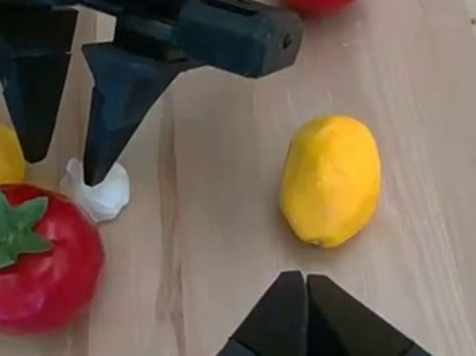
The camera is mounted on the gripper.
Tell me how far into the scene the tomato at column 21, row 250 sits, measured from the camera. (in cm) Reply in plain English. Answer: About 21.2 centimeters.
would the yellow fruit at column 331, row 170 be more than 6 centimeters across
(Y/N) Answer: N.
